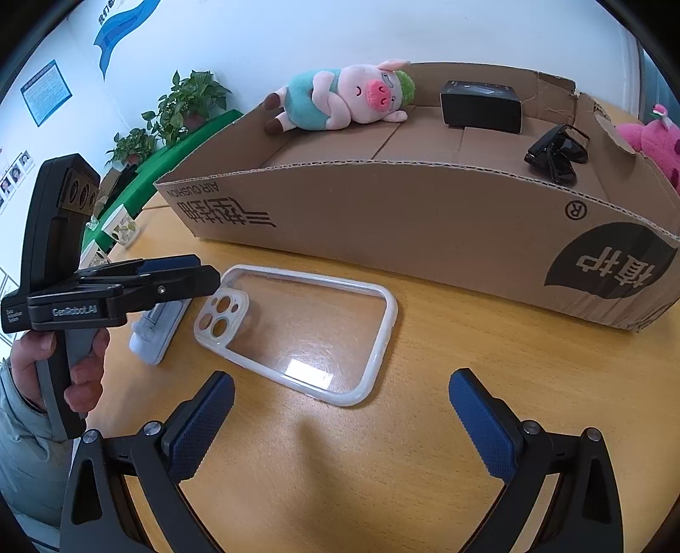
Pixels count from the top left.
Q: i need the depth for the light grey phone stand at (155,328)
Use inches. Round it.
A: 8 inches
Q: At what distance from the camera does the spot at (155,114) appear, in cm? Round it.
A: 81 centimeters
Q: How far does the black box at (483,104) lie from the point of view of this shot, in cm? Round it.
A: 21 centimeters
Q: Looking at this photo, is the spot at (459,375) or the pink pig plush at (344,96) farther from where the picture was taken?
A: the pink pig plush at (344,96)
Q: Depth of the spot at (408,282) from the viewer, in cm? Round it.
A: 16 centimeters
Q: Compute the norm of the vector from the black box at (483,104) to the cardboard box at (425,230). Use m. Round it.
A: 0.24 meters
